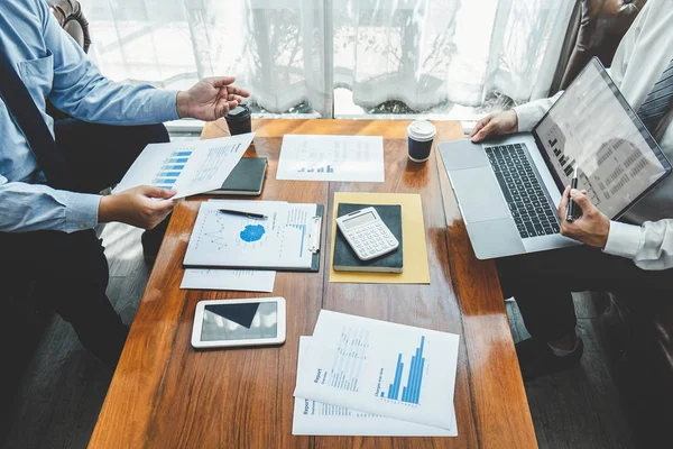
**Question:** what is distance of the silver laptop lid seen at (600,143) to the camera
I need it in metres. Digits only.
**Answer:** 1.41

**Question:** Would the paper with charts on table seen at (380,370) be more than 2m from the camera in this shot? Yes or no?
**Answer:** No

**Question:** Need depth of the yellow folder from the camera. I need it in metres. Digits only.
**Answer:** 1.43

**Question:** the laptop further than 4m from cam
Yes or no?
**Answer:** No

